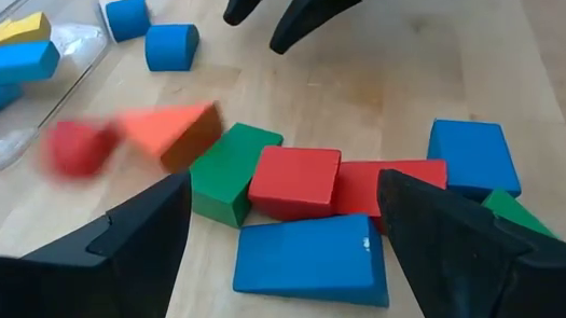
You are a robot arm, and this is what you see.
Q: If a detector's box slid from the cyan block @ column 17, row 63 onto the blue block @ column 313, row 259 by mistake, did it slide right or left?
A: Right
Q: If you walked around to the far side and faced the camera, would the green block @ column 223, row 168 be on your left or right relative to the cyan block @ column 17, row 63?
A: Left
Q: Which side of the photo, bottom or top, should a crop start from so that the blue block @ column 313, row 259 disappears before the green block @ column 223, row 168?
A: Bottom
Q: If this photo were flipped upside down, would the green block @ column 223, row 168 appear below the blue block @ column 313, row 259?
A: Yes
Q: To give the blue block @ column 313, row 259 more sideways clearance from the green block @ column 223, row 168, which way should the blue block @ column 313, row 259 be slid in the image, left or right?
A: Right
